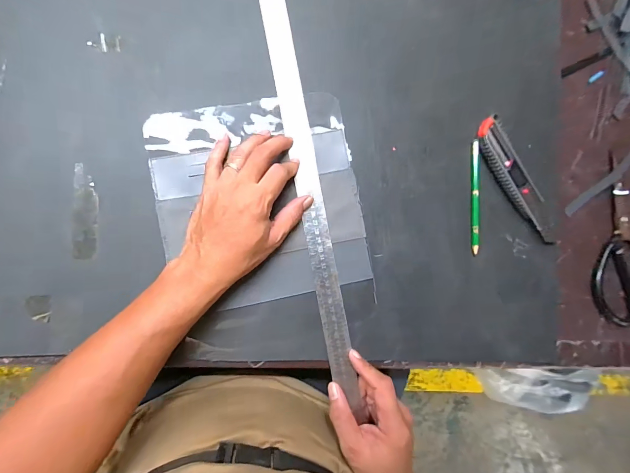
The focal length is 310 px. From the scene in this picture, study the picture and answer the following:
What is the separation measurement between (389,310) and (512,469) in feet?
4.593

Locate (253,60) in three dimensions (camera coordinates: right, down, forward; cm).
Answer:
(-7.1, -20.2, 35.0)

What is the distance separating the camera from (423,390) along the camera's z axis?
3.998 feet

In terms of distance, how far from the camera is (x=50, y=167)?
0.311 metres

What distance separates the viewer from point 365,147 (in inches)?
14.41

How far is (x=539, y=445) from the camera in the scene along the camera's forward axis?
131.2cm

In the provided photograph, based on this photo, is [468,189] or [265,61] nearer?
[265,61]

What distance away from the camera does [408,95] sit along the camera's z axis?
38.7cm

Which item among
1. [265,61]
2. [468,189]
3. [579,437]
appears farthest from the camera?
[579,437]

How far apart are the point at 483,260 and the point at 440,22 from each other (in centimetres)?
30.5

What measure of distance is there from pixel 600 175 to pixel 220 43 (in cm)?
50.1

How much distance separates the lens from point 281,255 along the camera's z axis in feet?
1.159

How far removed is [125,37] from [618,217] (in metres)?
0.635

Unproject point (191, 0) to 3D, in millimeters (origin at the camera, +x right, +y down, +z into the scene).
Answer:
(-140, -266, 338)

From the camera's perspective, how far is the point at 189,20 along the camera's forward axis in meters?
0.338

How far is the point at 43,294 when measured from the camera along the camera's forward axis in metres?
0.313

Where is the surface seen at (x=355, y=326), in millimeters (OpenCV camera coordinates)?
(46, 102, 364)

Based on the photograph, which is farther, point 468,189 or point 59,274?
point 468,189

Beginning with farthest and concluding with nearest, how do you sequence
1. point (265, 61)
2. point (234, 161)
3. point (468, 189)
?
1. point (468, 189)
2. point (265, 61)
3. point (234, 161)

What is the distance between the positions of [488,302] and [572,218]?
0.507 ft

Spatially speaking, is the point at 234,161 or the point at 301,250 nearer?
the point at 234,161

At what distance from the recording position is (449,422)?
4.051 ft

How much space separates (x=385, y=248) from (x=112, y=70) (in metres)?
0.362
